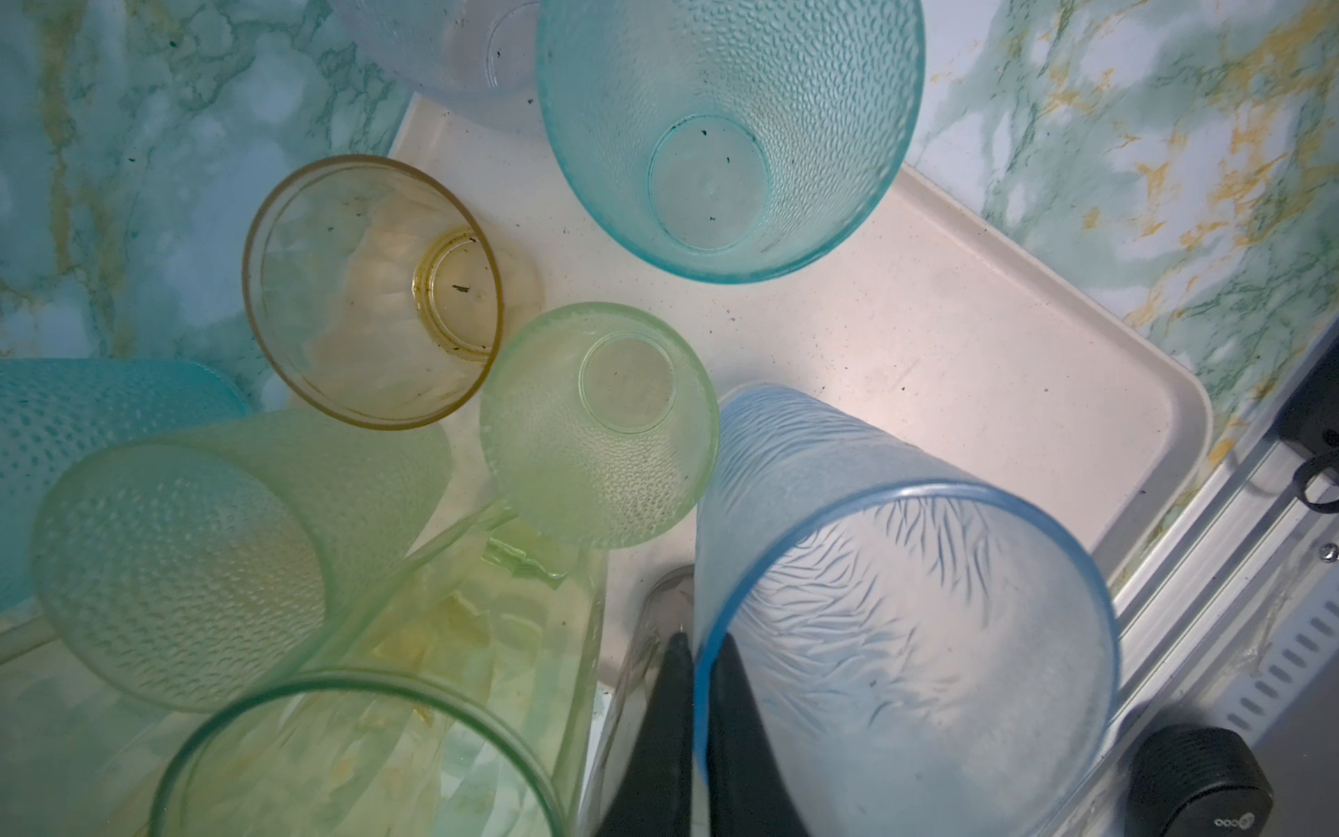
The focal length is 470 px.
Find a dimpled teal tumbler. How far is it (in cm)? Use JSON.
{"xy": [746, 190], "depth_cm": 20.5}
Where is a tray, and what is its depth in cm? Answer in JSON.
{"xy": [927, 326], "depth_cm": 22.1}
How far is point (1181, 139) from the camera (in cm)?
21.2
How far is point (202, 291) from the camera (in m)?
0.21
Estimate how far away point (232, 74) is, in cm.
19.6
